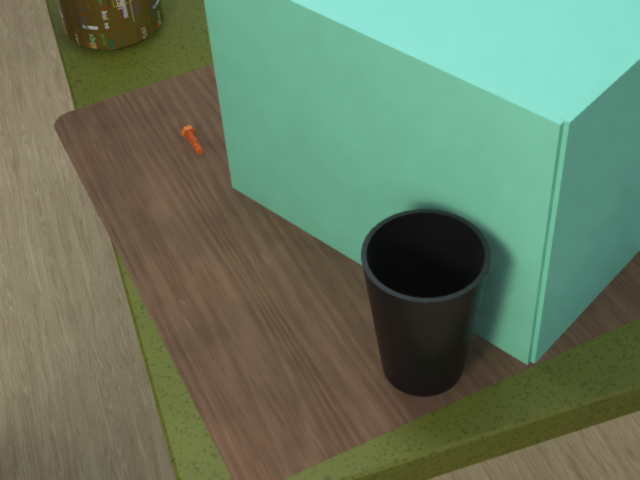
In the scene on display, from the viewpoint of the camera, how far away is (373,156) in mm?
648

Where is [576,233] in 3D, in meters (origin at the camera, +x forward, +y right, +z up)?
(0.610, 0.146, 0.004)

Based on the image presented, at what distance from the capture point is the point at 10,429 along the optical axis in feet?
5.83

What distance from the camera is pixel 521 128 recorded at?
1.793 ft

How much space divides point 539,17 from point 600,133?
0.08m

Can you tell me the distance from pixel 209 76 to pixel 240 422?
1.150 feet

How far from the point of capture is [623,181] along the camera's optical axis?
63.1cm

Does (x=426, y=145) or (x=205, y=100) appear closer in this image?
(x=426, y=145)

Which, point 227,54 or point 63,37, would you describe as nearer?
point 227,54

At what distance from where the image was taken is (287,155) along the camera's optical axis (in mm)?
714

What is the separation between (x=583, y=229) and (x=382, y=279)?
0.12m

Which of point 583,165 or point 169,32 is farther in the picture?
point 169,32

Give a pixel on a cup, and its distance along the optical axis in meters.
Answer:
[424, 269], 0.647 meters

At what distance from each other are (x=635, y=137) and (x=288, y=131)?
21.9cm

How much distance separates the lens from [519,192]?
0.58 metres

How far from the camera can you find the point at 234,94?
2.349 feet

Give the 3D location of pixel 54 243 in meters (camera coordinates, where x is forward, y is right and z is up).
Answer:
(2.079, -0.517, -0.007)

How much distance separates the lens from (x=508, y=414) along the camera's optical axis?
63.8 cm
